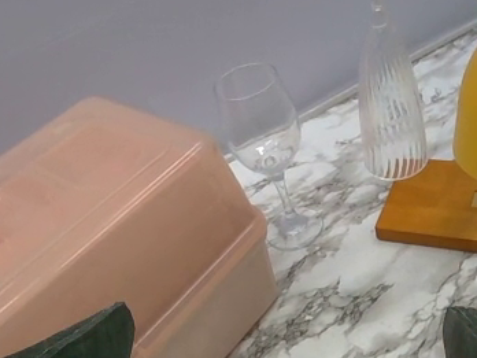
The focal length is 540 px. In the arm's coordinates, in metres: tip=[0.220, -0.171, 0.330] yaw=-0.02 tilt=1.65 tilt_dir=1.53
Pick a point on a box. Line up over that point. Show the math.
Box: pixel (119, 203)
Spot straight below the gripper: below the picture
Error right in the picture ≈ -0.161 m
Error up in the picture ≈ 0.211 m
Picture right, in the arm's axes = (cos(yaw), sin(yaw)) = (cos(-0.02), sin(-0.02)) = (1.000, -0.020)
Picture up, in the arm's axes = (-sin(yaw), cos(yaw)) = (0.020, 1.000)
Move = error right × picture right + error up × picture up = -0.161 × (1.000, -0.020) + 0.211 × (0.020, 1.000) = (-0.157, 0.214) m
Target = tip + move = (0.220, -0.171) + (-0.157, 0.214) = (0.063, 0.043) m
Distance to move = √((-0.157)² + 0.214²) = 0.265 m
Already lined up (within 0.02 m)? 0.265 ≥ 0.02, so no
